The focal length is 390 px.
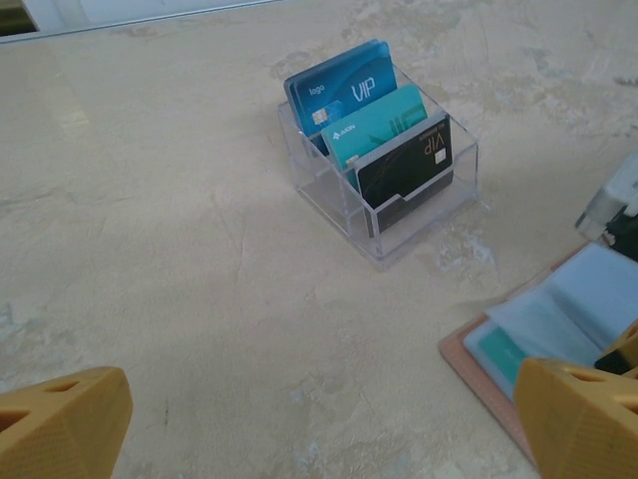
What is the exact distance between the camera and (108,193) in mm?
305

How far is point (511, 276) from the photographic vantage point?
0.262 metres

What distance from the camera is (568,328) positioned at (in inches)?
9.28

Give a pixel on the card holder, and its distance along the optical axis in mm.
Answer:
(558, 320), 239 mm

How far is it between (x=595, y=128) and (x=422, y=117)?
0.184 m

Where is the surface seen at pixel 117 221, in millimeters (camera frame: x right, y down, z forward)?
(-148, -12, 289)

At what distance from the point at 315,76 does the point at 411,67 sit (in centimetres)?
18.5

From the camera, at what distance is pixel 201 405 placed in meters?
0.216

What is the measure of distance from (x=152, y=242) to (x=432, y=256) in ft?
0.652

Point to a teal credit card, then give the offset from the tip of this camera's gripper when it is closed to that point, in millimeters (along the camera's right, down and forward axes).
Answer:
(498, 351), offset (107, 33, 133)

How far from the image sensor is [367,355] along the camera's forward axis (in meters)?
0.232

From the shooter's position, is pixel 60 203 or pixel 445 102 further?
pixel 445 102

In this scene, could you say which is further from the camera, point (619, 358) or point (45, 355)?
point (45, 355)

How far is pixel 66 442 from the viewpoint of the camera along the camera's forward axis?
0.073 meters

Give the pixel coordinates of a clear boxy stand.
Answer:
[383, 150]

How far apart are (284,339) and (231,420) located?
5.3cm

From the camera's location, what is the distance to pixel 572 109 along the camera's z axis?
362 mm

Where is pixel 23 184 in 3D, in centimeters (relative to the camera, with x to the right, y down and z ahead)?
(-23.6, -4.3, 31.1)

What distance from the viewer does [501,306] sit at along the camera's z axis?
9.78 inches

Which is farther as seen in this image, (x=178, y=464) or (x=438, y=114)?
(x=438, y=114)
